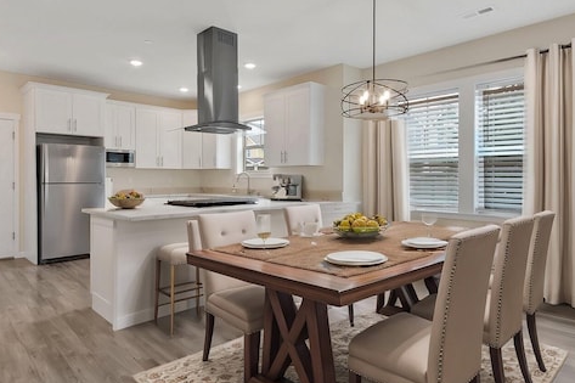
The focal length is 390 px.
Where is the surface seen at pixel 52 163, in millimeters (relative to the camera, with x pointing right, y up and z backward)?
(-3113, 371, -4955)

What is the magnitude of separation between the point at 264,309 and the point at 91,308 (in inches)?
82.4

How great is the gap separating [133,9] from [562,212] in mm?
4161

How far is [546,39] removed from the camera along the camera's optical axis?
149 inches

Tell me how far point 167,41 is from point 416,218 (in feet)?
11.5

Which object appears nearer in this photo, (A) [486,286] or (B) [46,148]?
(A) [486,286]

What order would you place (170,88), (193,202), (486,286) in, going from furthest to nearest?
(170,88) → (193,202) → (486,286)

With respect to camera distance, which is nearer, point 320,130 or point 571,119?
point 571,119

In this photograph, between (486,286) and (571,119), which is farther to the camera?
(571,119)

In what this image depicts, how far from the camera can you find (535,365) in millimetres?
2471

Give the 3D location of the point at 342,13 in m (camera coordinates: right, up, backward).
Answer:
(0.48, 1.58, -3.50)

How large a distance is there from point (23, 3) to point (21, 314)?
8.60 ft

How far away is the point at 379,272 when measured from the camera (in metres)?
1.73

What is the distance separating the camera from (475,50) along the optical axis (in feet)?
13.9

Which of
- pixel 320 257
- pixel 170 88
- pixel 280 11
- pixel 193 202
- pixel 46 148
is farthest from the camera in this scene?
pixel 170 88

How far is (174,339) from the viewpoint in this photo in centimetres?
278

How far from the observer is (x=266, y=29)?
3.80 meters

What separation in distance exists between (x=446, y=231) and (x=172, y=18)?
9.64 feet

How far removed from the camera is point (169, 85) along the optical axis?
5920mm

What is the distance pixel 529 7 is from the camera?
348cm

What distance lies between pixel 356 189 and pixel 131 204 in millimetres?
2950

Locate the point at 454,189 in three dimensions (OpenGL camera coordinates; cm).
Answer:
(186, 3, -453)

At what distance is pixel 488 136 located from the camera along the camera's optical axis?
4265 millimetres
